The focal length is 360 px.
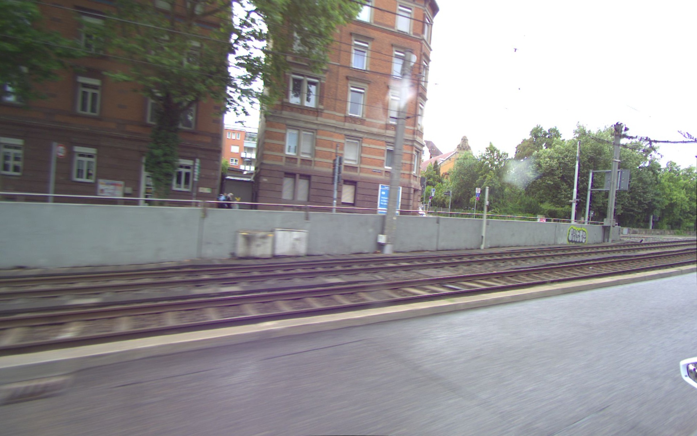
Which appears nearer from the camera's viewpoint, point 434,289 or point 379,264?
point 434,289

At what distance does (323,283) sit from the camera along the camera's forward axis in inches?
337

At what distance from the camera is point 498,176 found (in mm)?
49755

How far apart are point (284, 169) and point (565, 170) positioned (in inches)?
1503

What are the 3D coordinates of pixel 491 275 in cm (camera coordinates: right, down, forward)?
(409, 153, 1039)

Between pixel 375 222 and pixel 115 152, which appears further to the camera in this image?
pixel 115 152

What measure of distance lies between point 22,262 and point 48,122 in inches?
601

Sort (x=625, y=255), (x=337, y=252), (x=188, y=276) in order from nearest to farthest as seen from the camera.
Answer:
(x=188, y=276)
(x=337, y=252)
(x=625, y=255)

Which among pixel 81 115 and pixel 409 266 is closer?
pixel 409 266

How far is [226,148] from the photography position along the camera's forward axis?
78647 millimetres

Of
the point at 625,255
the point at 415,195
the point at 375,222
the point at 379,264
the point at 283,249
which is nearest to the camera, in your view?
the point at 379,264

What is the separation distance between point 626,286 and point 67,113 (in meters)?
26.7

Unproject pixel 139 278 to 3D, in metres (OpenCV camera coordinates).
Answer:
(-5.08, 1.33, 8.60)

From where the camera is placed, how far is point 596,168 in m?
44.3

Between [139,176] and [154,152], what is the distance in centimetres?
615

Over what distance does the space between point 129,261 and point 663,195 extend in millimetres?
80981

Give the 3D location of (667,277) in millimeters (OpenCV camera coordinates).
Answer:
(9028, 1571, 10215)

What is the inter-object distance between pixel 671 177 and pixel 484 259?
245 feet

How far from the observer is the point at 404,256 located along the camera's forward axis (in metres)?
13.0

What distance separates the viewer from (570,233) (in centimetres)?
2292

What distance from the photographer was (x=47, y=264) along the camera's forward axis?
30.7ft

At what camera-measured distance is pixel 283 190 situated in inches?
982

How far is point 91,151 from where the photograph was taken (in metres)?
21.2
